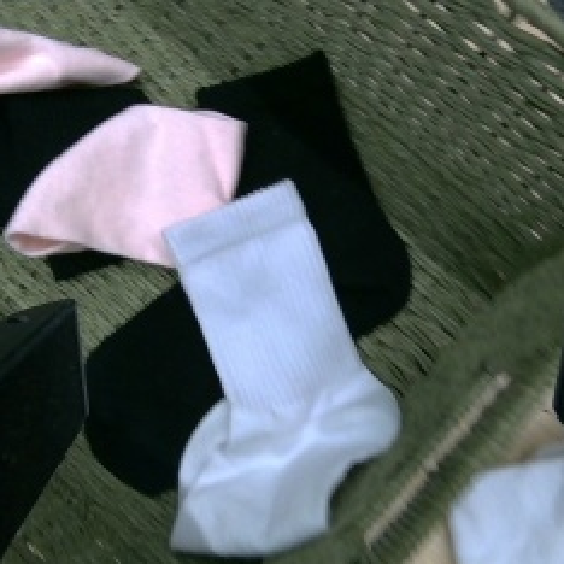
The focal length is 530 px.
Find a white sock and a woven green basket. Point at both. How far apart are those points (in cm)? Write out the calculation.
White sock: pixel (304, 418), depth ≈ 24.9 cm
Woven green basket: pixel (545, 174), depth ≈ 22.4 cm
Offset across the image ≈ 15.1 cm
Depth offset = 24.9 - 22.4 = 2.5 cm
Total distance = sqrt(offset across the image^2 + depth offset^2) = sqrt(15.1^2 + 2.5^2) = 15.3 cm
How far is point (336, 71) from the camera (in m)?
0.278
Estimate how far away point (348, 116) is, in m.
0.288
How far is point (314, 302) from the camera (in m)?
0.257
